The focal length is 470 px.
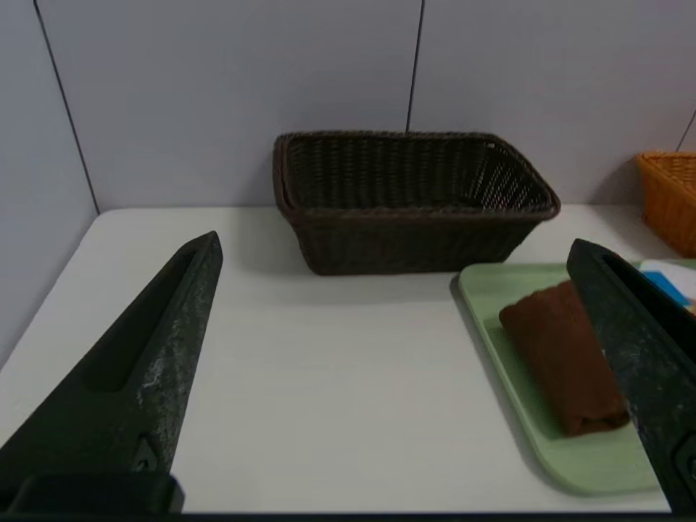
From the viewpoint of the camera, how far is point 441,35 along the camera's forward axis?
53.5cm

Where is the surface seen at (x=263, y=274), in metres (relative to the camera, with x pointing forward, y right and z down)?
(0.522, -0.093, 0.015)

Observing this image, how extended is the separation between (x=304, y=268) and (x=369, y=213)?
0.128 meters

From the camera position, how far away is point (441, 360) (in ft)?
1.406

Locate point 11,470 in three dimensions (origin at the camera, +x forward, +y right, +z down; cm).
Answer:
(6.1, -4.4, 2.7)

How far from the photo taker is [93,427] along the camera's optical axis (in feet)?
0.218

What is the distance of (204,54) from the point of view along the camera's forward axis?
523 mm

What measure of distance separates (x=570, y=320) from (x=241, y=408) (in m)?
0.283

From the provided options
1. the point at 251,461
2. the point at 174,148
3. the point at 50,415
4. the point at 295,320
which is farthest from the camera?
the point at 174,148

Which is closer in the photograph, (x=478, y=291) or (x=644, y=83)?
(x=478, y=291)

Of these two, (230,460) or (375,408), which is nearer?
(230,460)

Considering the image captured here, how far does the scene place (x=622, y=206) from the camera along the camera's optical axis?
0.694 metres

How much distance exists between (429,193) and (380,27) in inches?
8.52

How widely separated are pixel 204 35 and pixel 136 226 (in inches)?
9.52

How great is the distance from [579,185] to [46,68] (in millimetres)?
686

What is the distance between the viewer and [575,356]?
36.5 centimetres

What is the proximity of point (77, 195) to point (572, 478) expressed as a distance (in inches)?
23.25

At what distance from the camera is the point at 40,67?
482mm

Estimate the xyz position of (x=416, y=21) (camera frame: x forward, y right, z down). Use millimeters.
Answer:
(523, 77, -269)

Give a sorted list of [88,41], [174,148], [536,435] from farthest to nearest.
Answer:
[174,148], [88,41], [536,435]

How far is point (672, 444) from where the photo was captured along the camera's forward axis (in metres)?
0.081

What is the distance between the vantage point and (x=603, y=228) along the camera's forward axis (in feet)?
2.098

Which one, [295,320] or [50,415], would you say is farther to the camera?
[295,320]
